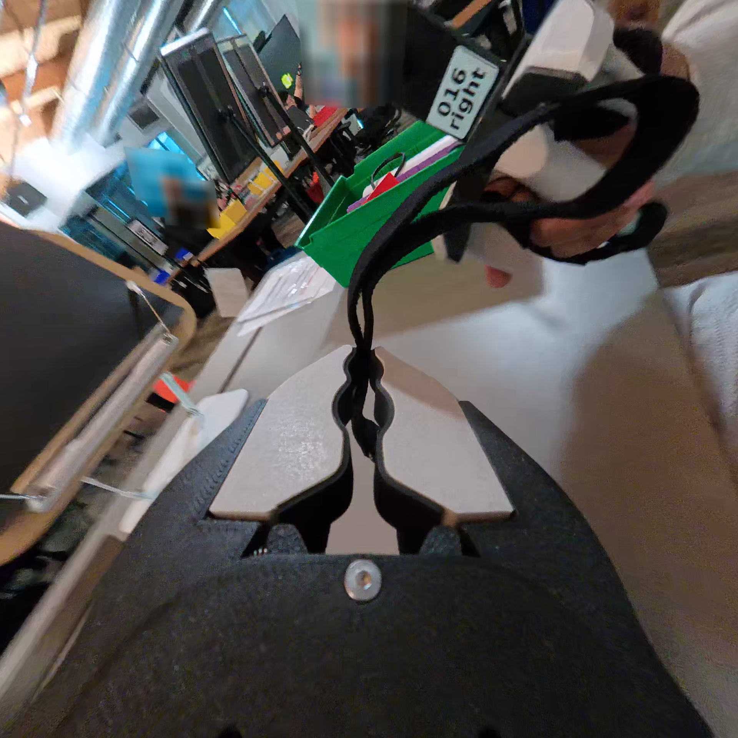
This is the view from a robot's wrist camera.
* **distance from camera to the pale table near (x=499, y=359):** 0.257 meters
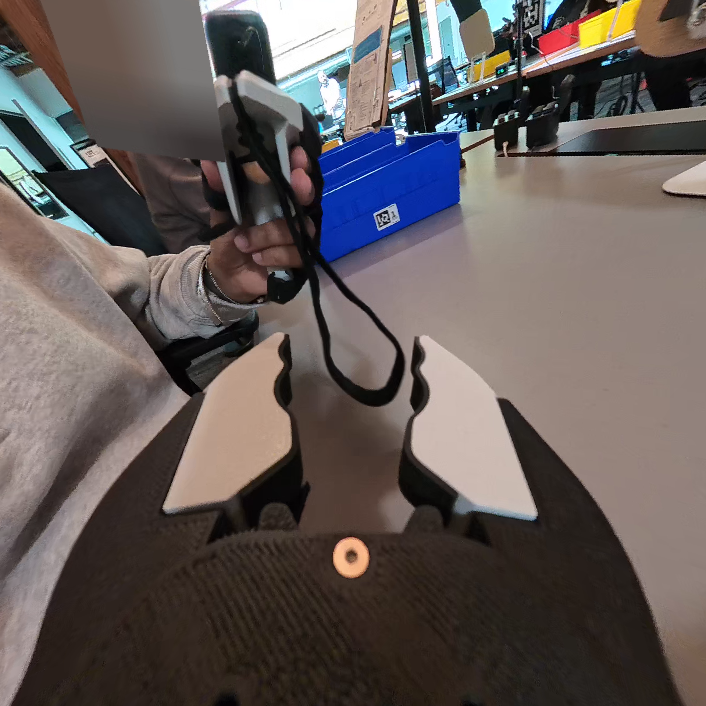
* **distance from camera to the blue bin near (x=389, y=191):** 0.470 meters
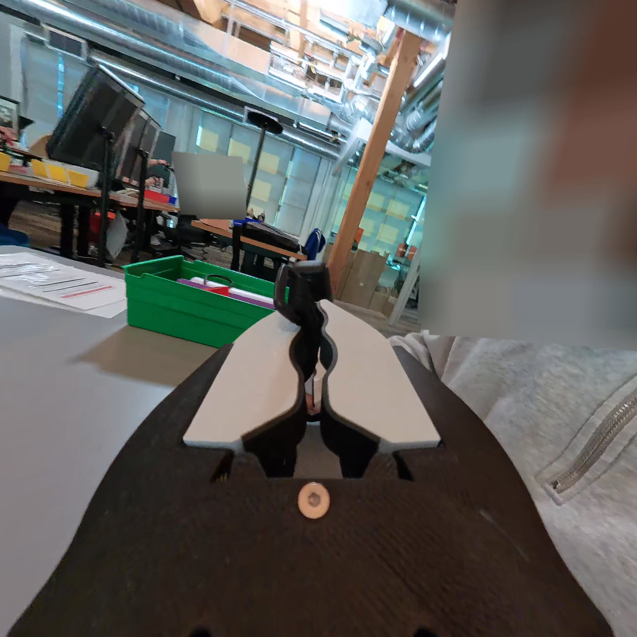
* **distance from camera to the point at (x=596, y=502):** 0.183 meters
